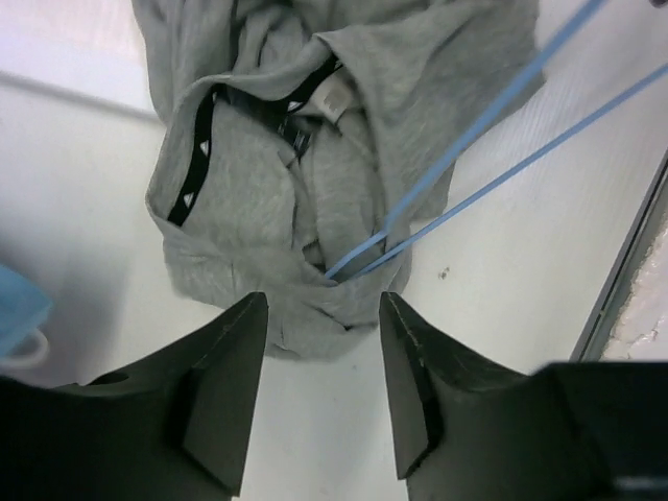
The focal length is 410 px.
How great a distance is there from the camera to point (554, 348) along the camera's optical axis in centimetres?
30.6

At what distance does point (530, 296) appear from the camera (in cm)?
29.8

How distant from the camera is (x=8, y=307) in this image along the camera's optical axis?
0.21 metres

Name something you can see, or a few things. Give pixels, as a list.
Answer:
- hanger (470,136)

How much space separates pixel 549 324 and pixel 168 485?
29.9 cm

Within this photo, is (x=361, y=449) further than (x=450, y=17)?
Yes

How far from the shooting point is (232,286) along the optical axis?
25.3 centimetres

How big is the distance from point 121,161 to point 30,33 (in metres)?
0.09

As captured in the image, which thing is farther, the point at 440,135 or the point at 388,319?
the point at 440,135

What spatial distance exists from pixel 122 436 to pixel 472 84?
0.25m

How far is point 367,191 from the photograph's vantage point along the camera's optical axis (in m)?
0.24

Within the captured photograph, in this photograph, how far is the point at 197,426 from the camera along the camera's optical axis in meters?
0.08

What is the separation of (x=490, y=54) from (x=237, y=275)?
19.6cm

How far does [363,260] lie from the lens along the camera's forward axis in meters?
0.25

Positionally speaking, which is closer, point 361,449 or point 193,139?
point 193,139

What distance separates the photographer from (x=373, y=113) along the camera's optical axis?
22.5cm

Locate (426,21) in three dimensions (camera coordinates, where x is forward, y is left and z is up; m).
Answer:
(0.218, -0.048, 0.123)

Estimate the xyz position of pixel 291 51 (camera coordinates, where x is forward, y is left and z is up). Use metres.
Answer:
(0.237, 0.026, 0.116)
